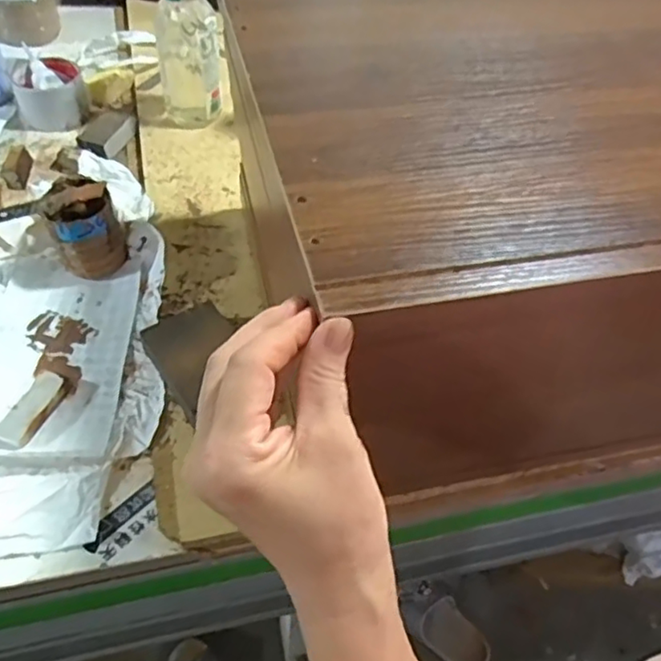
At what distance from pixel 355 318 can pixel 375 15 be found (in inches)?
11.25

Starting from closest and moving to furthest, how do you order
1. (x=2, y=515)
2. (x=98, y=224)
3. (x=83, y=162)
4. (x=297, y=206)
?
(x=297, y=206)
(x=2, y=515)
(x=98, y=224)
(x=83, y=162)

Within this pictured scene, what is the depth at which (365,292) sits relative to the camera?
0.917ft

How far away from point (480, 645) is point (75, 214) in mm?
1080

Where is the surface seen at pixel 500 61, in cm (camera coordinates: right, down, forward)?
(11.5, -18.2, 42.4)

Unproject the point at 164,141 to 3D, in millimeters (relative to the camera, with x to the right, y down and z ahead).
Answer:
(-197, -223, 742)

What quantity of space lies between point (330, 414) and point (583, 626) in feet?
4.079

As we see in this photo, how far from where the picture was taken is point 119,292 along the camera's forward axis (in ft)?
1.990

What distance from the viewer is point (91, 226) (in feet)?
1.878

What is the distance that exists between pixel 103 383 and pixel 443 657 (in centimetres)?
97.2

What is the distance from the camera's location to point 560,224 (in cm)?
31.8

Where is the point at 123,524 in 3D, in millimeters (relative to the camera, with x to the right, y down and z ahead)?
(-154, 144, 465)

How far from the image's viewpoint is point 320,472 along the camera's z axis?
9.61 inches

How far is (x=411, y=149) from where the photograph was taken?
1.152 ft

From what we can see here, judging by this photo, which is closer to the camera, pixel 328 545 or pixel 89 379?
pixel 328 545

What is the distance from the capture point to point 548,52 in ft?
1.423

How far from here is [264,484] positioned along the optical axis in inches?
9.30

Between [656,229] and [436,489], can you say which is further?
[436,489]

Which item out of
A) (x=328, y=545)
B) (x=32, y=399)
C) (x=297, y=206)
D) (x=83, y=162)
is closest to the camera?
(x=328, y=545)

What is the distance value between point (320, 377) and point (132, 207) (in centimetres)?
48.5

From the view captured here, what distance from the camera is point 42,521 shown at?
0.459 meters

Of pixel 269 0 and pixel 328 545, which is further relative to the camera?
pixel 269 0

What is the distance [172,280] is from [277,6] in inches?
10.52
